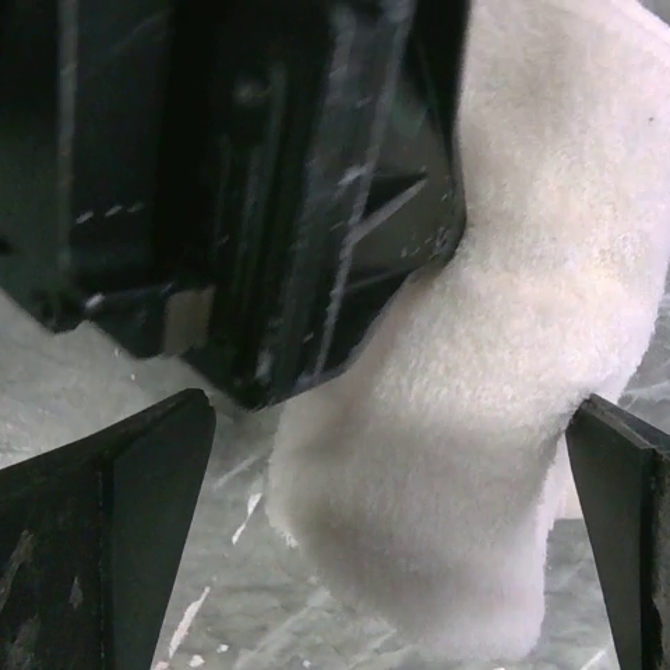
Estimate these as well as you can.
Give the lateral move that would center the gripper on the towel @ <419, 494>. right 0.8 cm
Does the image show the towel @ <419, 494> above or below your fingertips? below
